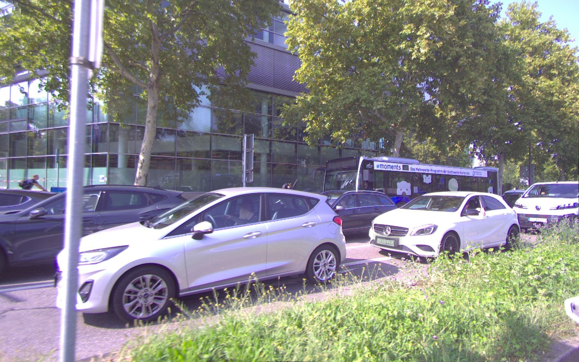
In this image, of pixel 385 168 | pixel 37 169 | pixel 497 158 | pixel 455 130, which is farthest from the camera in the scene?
pixel 497 158

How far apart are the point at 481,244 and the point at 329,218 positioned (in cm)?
430

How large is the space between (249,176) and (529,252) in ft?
38.2

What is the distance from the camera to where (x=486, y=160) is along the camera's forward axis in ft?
101

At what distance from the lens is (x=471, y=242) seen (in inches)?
257

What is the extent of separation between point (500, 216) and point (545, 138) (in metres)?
24.6

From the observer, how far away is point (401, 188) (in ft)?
45.4

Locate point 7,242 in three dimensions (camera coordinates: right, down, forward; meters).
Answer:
(-4.42, 0.88, 4.60)

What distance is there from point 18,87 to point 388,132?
776 inches

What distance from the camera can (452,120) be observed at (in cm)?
2630

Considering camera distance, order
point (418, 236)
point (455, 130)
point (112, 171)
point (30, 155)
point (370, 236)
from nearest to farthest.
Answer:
point (418, 236) < point (370, 236) < point (112, 171) < point (455, 130) < point (30, 155)

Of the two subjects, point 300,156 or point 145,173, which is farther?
point 300,156

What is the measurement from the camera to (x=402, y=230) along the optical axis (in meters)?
6.10

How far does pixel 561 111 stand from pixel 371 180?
20159 mm

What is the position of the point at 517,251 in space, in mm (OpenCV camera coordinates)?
(3664, 1068, 4831)

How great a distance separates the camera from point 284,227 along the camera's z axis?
424 cm

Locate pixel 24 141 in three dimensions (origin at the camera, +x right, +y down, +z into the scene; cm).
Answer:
(-4899, -730, 5440)

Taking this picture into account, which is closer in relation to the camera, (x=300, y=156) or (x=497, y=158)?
(x=497, y=158)

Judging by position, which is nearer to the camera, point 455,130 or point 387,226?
point 387,226

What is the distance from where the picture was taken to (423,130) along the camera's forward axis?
75.7 ft

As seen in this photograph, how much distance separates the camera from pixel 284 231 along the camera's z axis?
4194 millimetres

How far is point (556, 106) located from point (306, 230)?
2902cm

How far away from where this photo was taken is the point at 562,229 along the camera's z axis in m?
6.64
